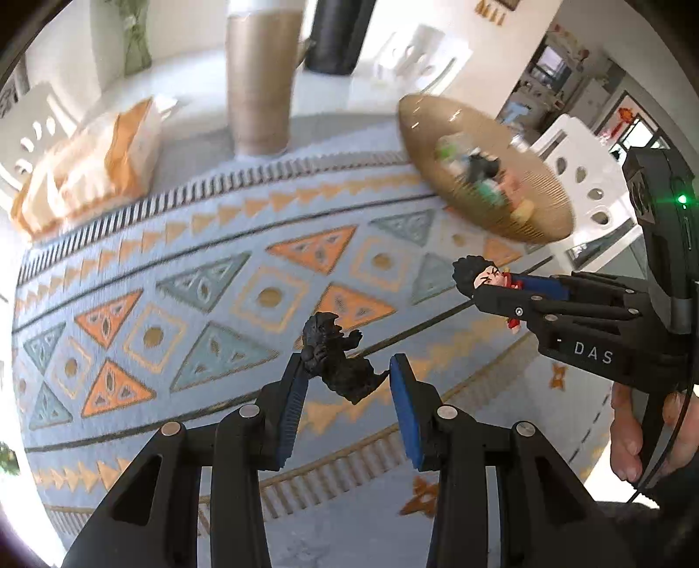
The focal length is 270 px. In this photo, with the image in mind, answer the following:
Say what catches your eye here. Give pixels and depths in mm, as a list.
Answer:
- patterned cloth [219, 280]: 195 mm

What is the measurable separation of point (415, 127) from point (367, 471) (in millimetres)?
363

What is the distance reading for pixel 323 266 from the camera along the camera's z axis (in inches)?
8.62

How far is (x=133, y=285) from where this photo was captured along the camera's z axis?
0.174 m

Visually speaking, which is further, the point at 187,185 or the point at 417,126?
the point at 417,126

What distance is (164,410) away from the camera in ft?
0.470

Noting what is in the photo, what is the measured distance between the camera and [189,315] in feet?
0.582

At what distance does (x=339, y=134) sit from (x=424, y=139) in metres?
0.113

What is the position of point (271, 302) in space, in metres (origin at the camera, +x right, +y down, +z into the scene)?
(-0.056, 0.008, 0.197)

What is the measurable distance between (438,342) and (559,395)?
175 mm

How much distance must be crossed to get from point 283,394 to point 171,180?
0.268 metres

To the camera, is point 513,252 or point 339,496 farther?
point 513,252

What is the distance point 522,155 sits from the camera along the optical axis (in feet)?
1.032

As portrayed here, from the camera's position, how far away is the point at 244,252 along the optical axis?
21.0 cm

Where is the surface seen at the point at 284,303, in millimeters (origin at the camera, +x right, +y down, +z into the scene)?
(-46, 9, 198)

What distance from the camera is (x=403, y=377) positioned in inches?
3.89

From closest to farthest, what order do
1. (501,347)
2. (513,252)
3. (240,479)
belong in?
(240,479) → (501,347) → (513,252)

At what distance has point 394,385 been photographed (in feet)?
0.350
